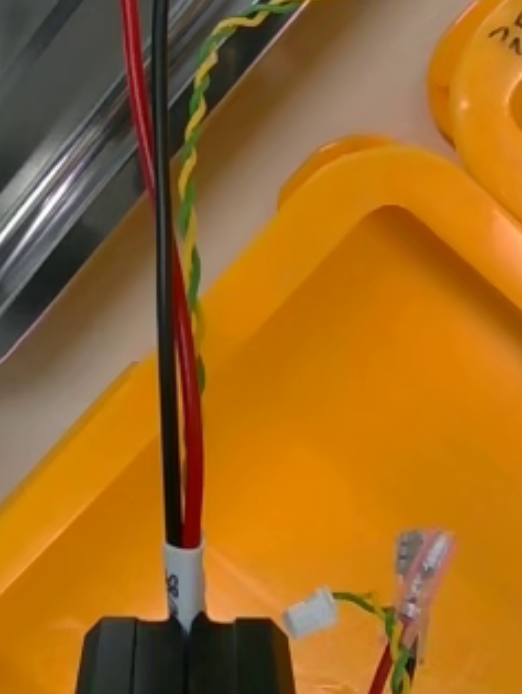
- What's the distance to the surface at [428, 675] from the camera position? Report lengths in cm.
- 33.6 cm
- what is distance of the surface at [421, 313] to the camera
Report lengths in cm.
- 28.5 cm
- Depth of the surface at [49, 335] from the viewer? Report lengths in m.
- 0.292 m
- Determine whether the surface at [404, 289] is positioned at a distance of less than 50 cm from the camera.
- yes
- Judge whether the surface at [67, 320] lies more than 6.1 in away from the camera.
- yes
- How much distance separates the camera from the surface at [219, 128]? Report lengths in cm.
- 26.4 cm
